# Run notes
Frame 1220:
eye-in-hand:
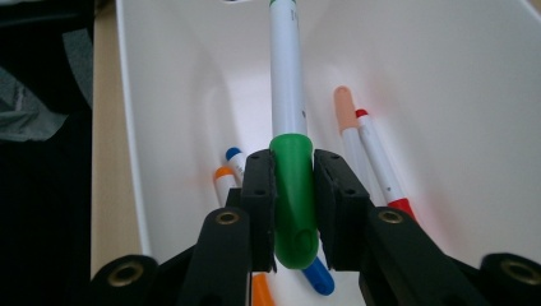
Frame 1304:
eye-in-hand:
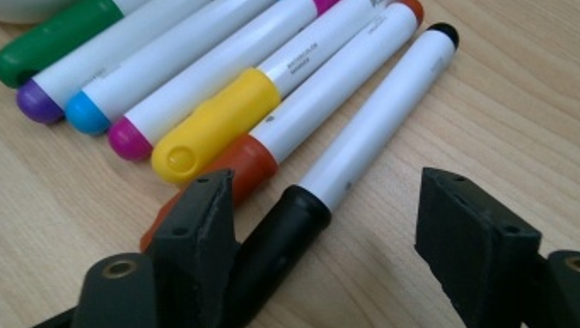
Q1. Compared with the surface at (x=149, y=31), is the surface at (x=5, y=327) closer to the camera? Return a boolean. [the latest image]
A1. true

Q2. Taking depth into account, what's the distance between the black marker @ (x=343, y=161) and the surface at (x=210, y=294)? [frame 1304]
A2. 6.0 cm

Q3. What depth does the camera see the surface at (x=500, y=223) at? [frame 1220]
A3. 16.5 cm

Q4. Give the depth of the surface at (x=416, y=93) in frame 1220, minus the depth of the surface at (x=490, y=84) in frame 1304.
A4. 6.0 cm

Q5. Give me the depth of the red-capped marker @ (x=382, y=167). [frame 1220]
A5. 23.0 cm

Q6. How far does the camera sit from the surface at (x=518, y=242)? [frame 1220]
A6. 15.7 cm

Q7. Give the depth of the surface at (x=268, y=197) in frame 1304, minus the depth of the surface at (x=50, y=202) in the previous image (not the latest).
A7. -15.6 cm

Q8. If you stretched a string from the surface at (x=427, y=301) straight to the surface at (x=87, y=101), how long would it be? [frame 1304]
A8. 12.6 cm

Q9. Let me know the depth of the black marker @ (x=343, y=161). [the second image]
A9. 11.5 cm

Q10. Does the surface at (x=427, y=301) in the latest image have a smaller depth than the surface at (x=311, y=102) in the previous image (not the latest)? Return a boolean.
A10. true

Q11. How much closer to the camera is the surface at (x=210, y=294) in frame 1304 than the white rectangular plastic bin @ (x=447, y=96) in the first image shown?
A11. 11.0 cm

